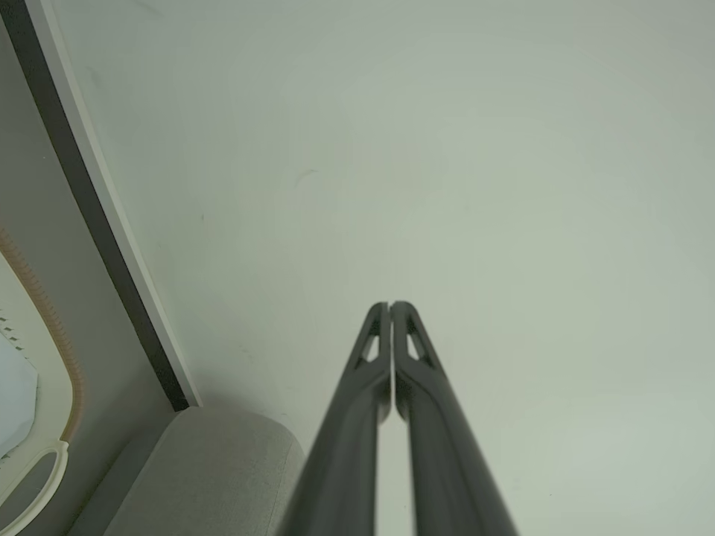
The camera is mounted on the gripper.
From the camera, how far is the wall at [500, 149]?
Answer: 507 mm
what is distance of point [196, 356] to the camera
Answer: 777 mm
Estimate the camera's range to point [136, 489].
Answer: 564 mm
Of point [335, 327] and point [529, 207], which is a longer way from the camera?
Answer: point [335, 327]
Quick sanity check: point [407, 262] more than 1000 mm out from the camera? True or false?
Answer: false
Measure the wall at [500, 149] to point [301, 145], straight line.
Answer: 283 mm
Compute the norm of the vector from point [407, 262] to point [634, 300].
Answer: 418 mm
